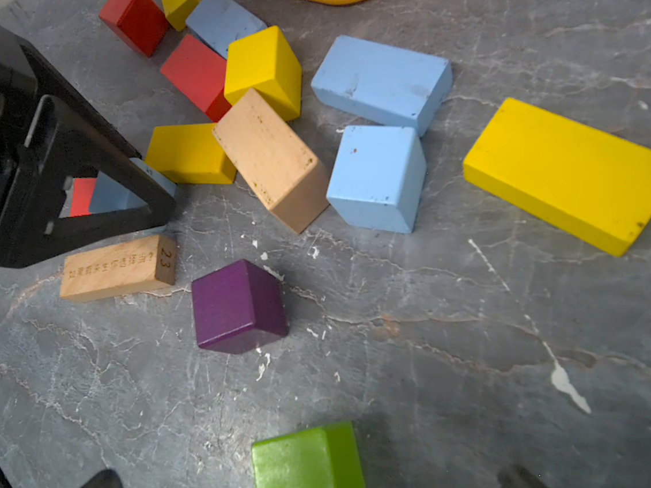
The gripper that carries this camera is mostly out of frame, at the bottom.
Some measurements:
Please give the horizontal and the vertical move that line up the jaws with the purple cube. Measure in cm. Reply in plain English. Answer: 3 cm left and 0 cm up to line up with the purple cube.
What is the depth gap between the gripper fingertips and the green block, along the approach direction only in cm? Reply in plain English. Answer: About 2 cm along the axis.
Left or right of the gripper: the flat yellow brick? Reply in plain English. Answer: My answer: right.
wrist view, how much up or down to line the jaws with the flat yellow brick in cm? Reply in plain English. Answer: 5 cm up relative to the gripper axis.
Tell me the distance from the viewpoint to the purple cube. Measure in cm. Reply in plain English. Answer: Looks like 16 cm.
